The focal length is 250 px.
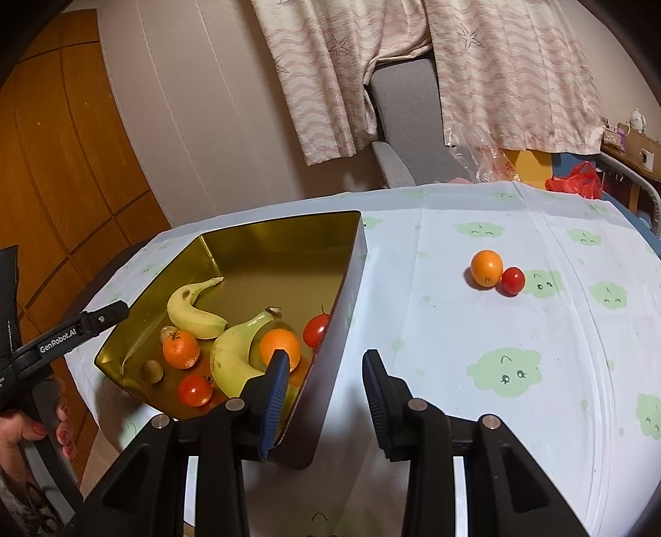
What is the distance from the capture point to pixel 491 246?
0.260 metres

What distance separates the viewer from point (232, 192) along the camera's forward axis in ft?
4.407

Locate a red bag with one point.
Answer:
(578, 184)

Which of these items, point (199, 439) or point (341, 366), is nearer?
point (199, 439)

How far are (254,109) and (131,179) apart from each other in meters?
0.924

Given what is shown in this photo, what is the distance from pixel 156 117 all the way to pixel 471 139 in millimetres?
1628

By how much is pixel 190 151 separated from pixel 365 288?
4.844 ft

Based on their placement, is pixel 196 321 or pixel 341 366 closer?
pixel 341 366

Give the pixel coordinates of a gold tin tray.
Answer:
(351, 289)

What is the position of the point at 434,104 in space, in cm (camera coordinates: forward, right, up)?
(70.0, 41.3, 69.1)

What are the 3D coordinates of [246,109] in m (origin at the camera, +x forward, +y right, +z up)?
(1.010, -0.402, 0.912)

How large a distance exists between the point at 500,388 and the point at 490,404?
15 mm

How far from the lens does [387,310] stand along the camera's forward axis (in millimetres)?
234

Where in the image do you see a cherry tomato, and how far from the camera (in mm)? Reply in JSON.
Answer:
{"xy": [512, 280], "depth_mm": 189}

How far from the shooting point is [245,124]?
1070 mm

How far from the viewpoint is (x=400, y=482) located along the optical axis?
0.384 ft

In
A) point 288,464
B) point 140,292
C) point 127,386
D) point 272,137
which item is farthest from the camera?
point 272,137

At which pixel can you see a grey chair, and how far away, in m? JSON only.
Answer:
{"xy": [397, 124], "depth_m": 0.784}

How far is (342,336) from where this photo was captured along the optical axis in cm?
20.1

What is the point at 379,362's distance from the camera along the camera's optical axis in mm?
104

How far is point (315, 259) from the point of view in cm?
33.2
